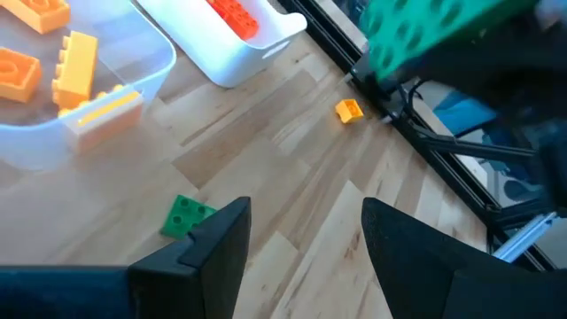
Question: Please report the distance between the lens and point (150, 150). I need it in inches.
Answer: 11.0 in or so.

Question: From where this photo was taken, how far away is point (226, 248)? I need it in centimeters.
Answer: It's 7.3 cm away.

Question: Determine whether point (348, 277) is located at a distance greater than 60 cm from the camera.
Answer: No.

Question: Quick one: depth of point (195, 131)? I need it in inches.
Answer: It's about 12.5 in away.

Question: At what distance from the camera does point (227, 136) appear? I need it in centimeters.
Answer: Somewhere near 33.6 cm.

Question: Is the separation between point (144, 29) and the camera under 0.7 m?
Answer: Yes.

